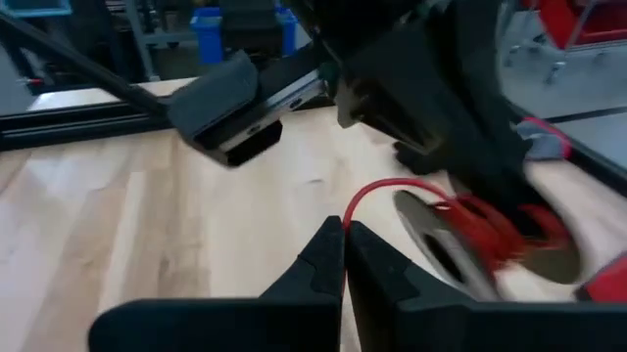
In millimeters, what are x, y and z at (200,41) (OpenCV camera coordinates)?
(-600, -711, 1650)

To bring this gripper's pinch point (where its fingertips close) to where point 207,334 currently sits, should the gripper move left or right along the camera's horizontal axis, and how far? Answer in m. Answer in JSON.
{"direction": "left", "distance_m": 0.023}

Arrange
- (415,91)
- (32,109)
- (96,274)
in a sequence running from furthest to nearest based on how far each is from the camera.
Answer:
(32,109) → (96,274) → (415,91)

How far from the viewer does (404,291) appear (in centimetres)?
6.1

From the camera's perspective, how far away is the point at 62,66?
377 millimetres

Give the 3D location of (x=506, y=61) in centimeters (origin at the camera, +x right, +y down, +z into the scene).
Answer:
(169.6, -103.0, 278.1)

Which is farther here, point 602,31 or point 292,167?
point 602,31

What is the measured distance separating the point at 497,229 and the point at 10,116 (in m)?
0.609

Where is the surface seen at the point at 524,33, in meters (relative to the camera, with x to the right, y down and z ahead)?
(1.860, -1.278, 2.790)

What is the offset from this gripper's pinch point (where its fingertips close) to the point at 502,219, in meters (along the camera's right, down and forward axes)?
(0.062, -0.002, 0.013)

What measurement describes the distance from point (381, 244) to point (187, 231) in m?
0.273

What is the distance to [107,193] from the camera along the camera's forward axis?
0.354 m

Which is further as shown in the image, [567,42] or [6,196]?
[567,42]

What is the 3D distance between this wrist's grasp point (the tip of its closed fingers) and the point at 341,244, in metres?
0.026

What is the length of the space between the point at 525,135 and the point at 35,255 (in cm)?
56.7

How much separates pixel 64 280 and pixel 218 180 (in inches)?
6.62

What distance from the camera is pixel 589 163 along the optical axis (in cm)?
38.2

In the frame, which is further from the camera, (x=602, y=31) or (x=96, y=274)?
(x=602, y=31)

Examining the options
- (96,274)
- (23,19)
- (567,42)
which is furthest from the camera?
(567,42)

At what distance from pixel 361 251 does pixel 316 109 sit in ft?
1.459

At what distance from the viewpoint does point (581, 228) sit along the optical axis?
0.317 meters

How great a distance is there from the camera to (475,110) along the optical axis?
0.113 meters

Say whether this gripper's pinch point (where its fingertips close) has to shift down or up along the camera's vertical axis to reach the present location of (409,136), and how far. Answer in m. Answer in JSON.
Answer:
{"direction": "up", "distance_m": 0.036}

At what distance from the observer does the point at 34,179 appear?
0.372m

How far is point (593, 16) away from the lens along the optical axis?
229.5 centimetres

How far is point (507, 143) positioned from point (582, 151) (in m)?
0.382

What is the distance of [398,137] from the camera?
14.2cm
